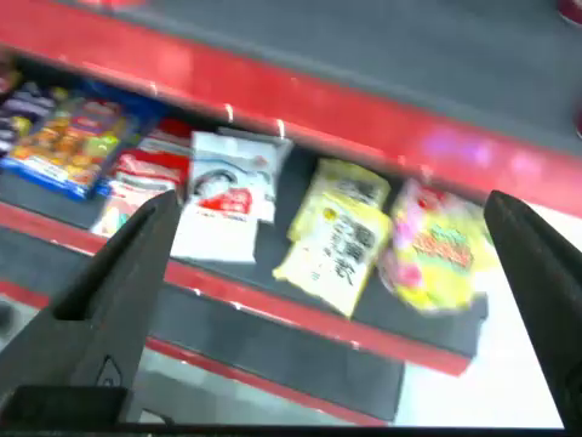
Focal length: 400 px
pixel [324, 296]/pixel [570, 73] farther from lens: pixel [324, 296]
pixel [471, 396]/pixel [553, 272] farther from lens: pixel [471, 396]
pixel [247, 385]/pixel [58, 46] farther from lens: pixel [247, 385]
depth to pixel [307, 137]: 28.7 cm
pixel [471, 396] / pixel [58, 46] distance: 119.0 cm
range pixel [307, 137] to pixel [570, 73]: 21.6 cm
distance from pixel [247, 385] to pixel [324, 296]: 54.1 cm
